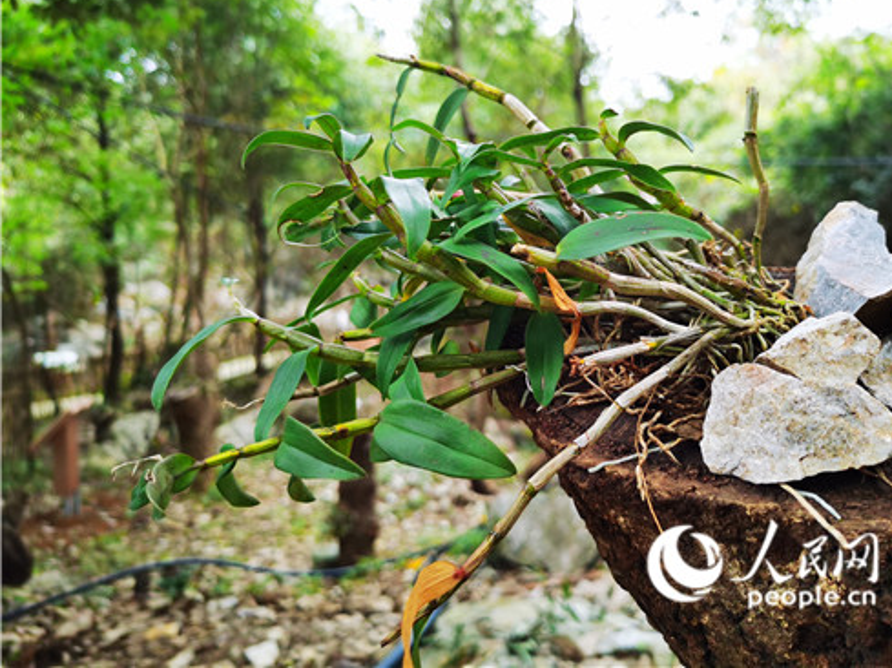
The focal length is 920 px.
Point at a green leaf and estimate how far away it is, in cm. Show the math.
Location: (624, 234)
Opposite edges: (557, 247), (699, 225)
Size in the image = √((699 − 557)² + (247 − 225)²) = 144 px
True size ≈ 5.4 cm
Depth = focal length × true size / size in the image = 920 × 5.4 / 144 = 34.5 cm
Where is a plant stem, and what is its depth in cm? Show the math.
Location: (628, 283)
Opposite edges: (513, 249), (756, 323)
Size in the image = √((756 − 513)² + (323 − 249)²) = 254 px
True size ≈ 10.5 cm
Depth = focal length × true size / size in the image = 920 × 10.5 / 254 = 38.0 cm
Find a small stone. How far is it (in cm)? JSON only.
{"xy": [794, 427], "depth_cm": 34.2}
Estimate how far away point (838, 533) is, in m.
0.316
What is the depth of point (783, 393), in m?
0.351
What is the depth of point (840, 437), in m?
0.339
